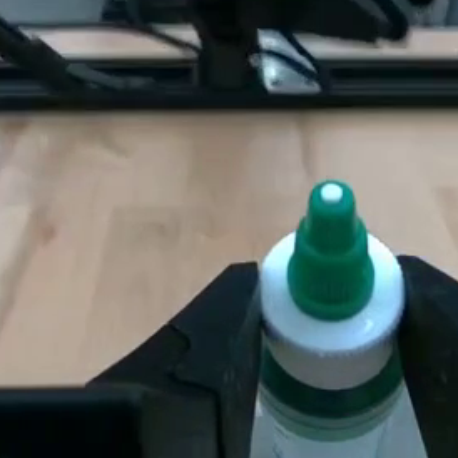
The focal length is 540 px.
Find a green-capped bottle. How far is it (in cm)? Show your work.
Pixel: (333, 300)
Endpoints: (265, 330), (396, 332)
Apparent size = sqrt((396 - 265)**2 + (332 - 330)**2) = 131 px
Actual size ~ 2.1 cm
Distance from the camera = focal length * actual size / apparent size = 540 * 2.1 / 131 = 8.7 cm
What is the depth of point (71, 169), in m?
0.419
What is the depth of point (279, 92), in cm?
48.3
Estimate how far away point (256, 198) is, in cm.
39.9
